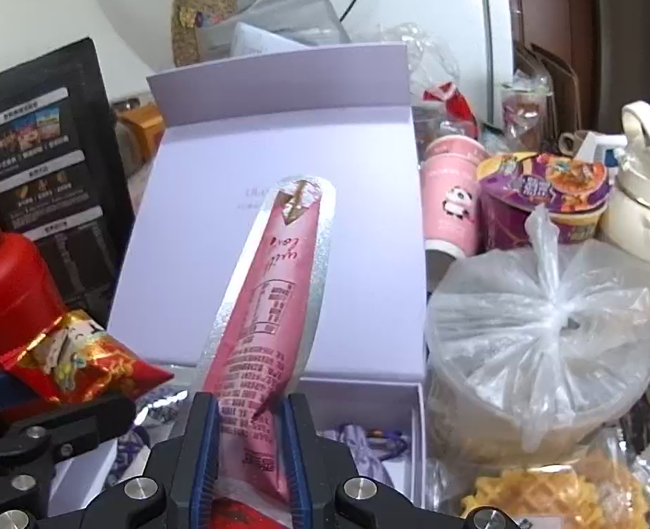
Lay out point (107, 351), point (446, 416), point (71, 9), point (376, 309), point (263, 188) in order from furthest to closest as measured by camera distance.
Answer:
point (71, 9) → point (263, 188) → point (376, 309) → point (446, 416) → point (107, 351)

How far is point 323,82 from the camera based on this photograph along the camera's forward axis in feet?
1.083

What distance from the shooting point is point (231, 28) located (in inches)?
18.52

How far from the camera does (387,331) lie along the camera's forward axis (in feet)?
0.840

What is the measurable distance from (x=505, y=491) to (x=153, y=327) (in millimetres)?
246

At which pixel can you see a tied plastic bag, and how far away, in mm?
(544, 332), 208 mm

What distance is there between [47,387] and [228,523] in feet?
0.357

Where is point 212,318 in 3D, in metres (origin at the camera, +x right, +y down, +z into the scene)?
(-0.074, 0.036, 0.274)

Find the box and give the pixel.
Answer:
(280, 179)

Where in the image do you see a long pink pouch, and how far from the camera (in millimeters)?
(270,318), 128 millimeters

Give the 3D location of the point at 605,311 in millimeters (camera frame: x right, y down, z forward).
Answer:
(158, 22, 201)

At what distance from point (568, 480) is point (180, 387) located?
23.8cm

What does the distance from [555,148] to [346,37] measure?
0.397m

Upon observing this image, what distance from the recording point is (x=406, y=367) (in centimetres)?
24.6

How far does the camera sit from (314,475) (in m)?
0.081

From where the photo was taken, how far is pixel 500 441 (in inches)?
7.81

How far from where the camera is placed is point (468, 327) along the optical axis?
0.747ft

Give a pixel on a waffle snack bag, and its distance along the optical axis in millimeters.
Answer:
(565,520), 162 millimeters

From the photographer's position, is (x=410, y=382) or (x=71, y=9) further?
(x=71, y=9)

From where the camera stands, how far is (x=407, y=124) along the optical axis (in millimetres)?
327

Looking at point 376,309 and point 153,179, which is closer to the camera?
point 376,309
